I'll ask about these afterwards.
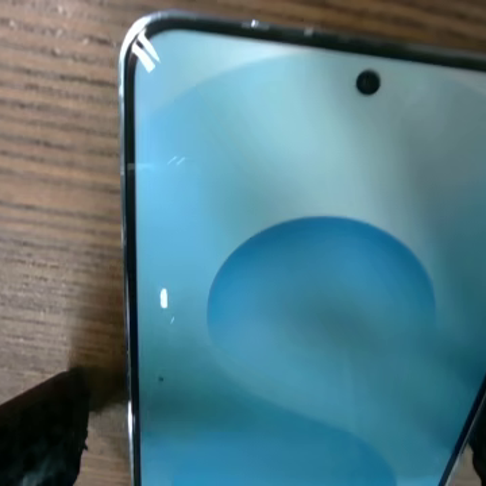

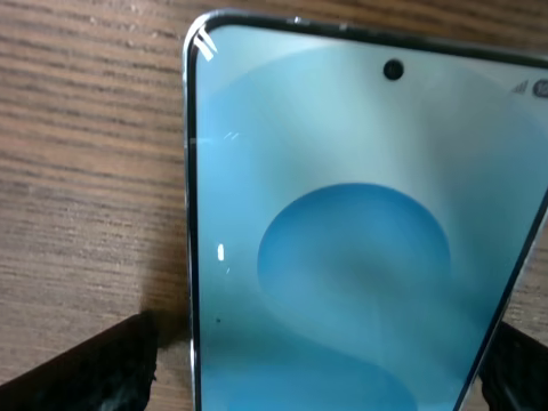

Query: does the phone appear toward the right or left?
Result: right
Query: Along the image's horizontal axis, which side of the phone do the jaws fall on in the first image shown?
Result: left
